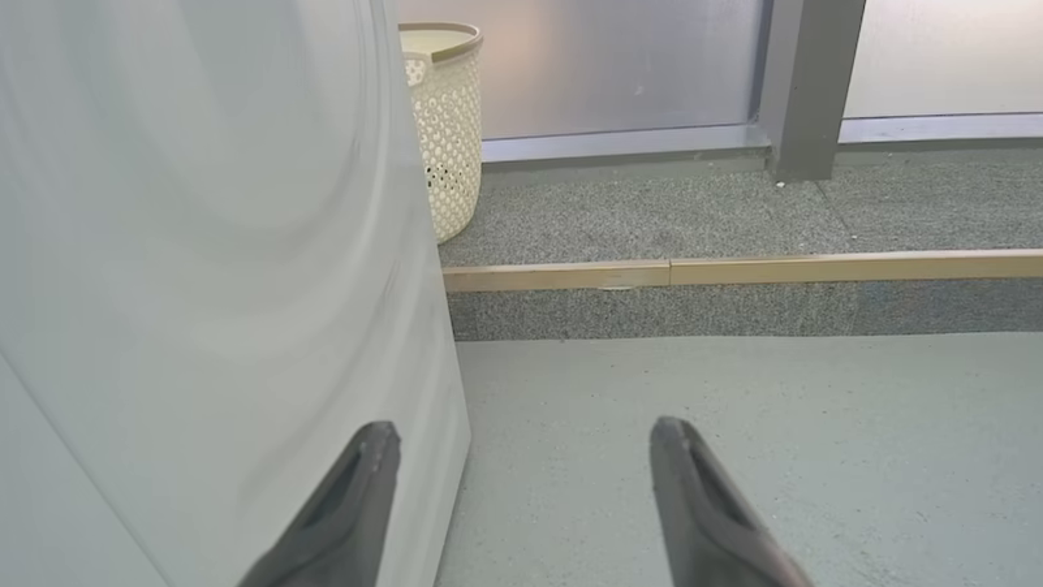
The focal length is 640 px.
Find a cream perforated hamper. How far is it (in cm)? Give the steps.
Position in the image: (443, 128)
Edge pixels: (442, 22), (442, 242)
Size in the image = 242 − 22 = 220 px
Real size ≈ 28.2 cm
Distance = focal length × real size / size in the image = 640 × 28.2 / 220 = 82.0 cm
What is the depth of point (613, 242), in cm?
86.4
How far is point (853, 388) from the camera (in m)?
0.766
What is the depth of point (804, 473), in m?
0.672
